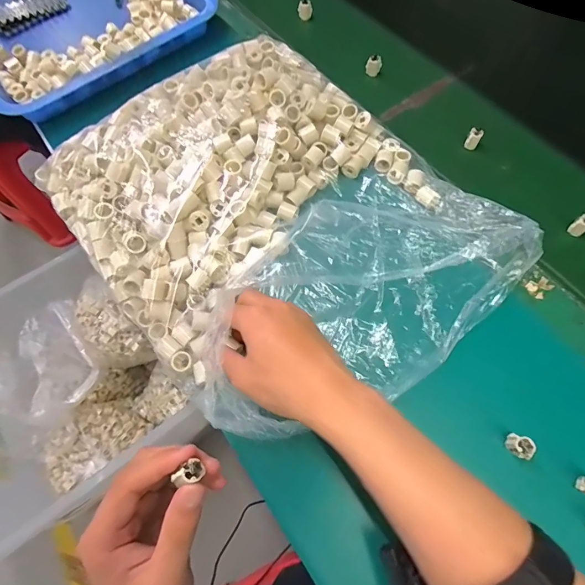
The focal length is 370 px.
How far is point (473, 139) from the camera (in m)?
0.439
